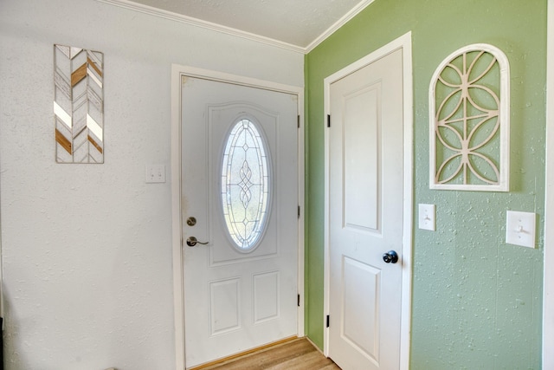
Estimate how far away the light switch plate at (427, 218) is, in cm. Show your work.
Opposite edges: (426, 203), (426, 230)
Real size ≈ 12.4 cm
Size in the image = 230 - 203 = 27 px
Focal length ≈ 250 px
Distance = focal length * real size / size in the image = 250 * 12.4 / 27 = 114.8 cm
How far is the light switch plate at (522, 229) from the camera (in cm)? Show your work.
Opposite edges: (520, 211), (520, 246)
Real size ≈ 12.4 cm
Size in the image = 246 - 211 = 35 px
Distance = focal length * real size / size in the image = 250 * 12.4 / 35 = 88.6 cm
